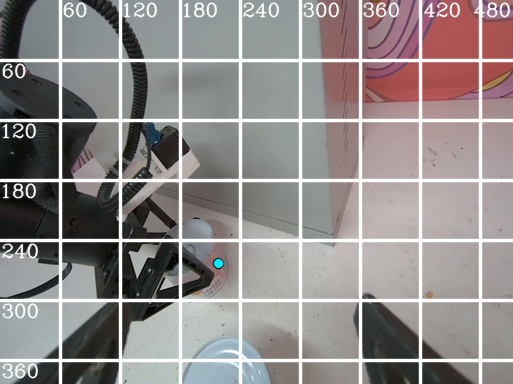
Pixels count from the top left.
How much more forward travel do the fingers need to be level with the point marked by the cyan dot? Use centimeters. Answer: 15.8
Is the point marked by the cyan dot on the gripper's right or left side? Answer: left
